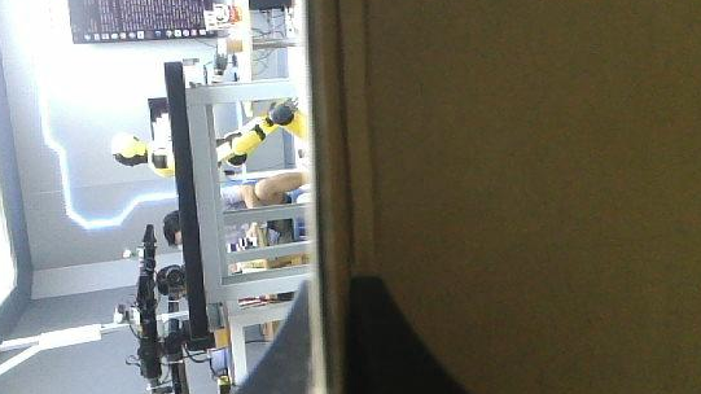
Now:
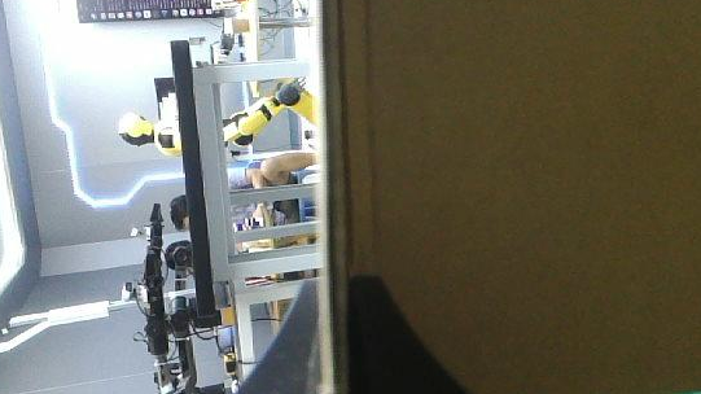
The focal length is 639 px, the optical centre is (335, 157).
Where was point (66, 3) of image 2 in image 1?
[60, 24]
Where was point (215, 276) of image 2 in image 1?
[209, 298]
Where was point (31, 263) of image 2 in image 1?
[22, 286]
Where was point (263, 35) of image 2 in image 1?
[257, 55]
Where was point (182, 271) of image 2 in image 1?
[174, 293]
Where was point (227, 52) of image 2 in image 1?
[220, 72]
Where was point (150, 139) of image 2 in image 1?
[144, 159]
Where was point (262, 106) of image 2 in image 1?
[255, 126]
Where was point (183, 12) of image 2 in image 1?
[177, 33]
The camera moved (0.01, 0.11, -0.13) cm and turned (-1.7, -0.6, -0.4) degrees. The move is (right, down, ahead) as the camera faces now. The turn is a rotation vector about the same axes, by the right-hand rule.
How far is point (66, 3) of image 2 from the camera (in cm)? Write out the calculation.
Match in image 1: (60, 24)
Lens distortion: small
With the camera's turn undone = (60, 24) rotated by (1.7, 0.6, 0.4) degrees = (67, 3)
Parallax in x = 67 - 66 = 1 px, too small to triangulate
Estimated depth ≈ 457.2 cm
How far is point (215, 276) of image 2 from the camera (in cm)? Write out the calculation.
Match in image 1: (209, 298)
Lens distortion: small
With the camera's turn undone = (209, 298) rotated by (1.7, 0.6, 0.4) degrees = (216, 277)
Parallax in x = 216 - 215 = 1 px, too small to triangulate
Estimated depth ≈ 156.7 cm
